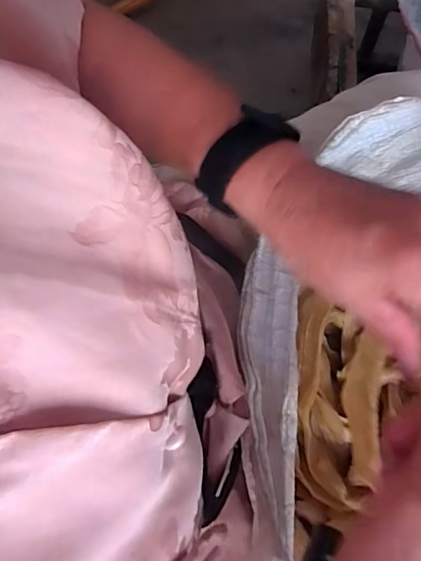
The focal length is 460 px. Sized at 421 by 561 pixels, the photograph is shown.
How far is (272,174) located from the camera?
24.1cm

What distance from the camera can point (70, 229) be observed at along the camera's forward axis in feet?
0.64

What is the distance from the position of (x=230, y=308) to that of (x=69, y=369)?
22.0 centimetres

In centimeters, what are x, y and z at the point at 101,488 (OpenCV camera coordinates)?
(-3.9, 7.4, 20.6)

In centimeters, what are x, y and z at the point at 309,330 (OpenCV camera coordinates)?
(9.1, 3.7, 41.9)

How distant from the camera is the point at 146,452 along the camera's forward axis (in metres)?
0.22

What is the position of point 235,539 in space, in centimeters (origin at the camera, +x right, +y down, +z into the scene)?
(2.7, 20.1, 43.7)

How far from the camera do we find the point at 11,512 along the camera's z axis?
0.19 m

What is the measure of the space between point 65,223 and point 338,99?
13.22 inches

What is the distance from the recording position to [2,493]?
0.598 feet

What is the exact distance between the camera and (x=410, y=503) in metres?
0.21

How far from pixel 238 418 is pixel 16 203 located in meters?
0.20

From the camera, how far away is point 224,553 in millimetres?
431

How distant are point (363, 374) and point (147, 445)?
0.657ft

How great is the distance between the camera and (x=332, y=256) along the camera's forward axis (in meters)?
0.22

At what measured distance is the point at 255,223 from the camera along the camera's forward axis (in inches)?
9.91
